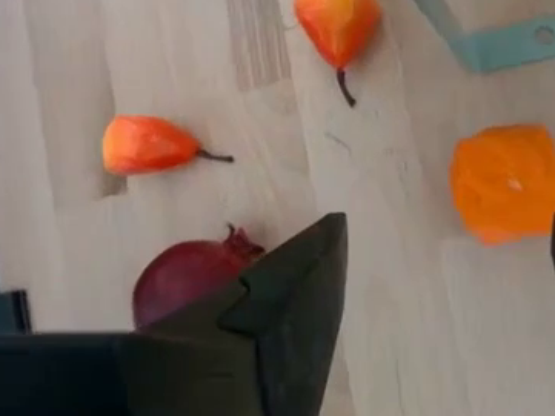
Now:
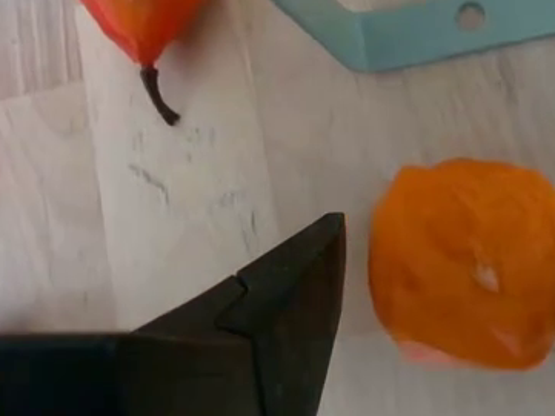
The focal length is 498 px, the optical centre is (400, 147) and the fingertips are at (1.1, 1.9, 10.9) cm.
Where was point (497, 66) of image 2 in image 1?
out of view
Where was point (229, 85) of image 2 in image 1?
[387, 80]
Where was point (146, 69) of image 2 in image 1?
[339, 72]
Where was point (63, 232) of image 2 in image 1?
[284, 175]
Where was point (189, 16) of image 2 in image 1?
[366, 39]
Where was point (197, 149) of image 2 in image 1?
[368, 122]
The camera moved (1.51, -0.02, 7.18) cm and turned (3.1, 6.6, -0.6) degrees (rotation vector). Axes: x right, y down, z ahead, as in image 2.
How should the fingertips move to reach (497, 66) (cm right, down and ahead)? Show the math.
Match in image 1: out of view, so can't triangulate
Depth by eye ≈ 11.1 cm
Right of the camera = (x − centre x) × depth / focal length = (497 − 400) × 11.1 / 498 = 2.2 cm
Down from the camera = (y − centre y) × depth / focal length = (66 − 147) × 11.1 / 498 = -1.8 cm
Offset = (right, down, depth) − fingertips = (2.2, -1.8, 11.1) − (1.1, 1.9, 10.9) = (1.1, -3.7, 0.2) cm
Would closing now pinch that exact spot? no
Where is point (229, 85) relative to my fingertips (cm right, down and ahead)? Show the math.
Match in image 1: (387, 80)
Lens distortion: small
With the camera's turn undone = (387, 80) rotated by (-3.1, -6.6, 0.6) degrees = (330, 106)
Shift in x = 330 − 229 = 101 px
Pixels from centre = 330 − 400 = -70 px
Depth = (focal length × move right − pixels from centre × move ahead) / shift = (498 × 1.51 − (-70) × 7.18) / 101 = (751.98 − (-502.6)) / 101 = 1254.58 / 101 = 12.4 cm
Right of the camera = (x − centre x) × depth / focal length = (229 − 400) × 12.4 / 498 = -4.3 cm
Down from the camera = (y − centre y) × depth / focal length = (85 − 147) × 12.4 / 498 = -1.5 cm
Offset = (right, down, depth) − fingertips = (-4.3, -1.5, 12.4) − (1.1, 1.9, 10.9) = (-5.4, -3.4, 1.5) cm
Would closing now pinch that exact spot? no
